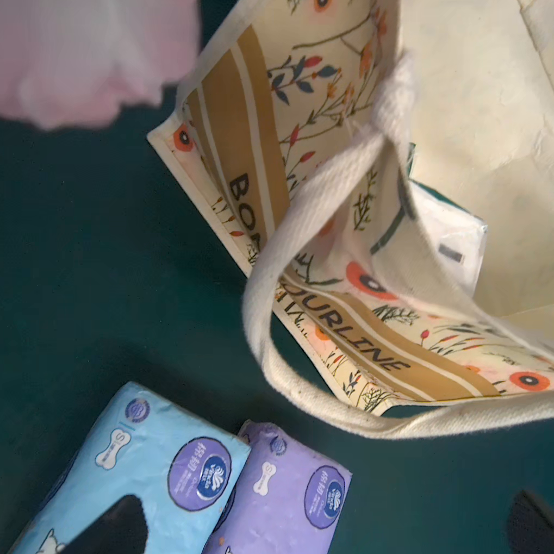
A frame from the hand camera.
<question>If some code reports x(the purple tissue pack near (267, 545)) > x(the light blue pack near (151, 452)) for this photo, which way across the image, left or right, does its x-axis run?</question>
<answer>right</answer>
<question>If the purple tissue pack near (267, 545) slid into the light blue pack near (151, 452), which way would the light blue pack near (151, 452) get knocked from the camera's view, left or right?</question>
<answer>left</answer>
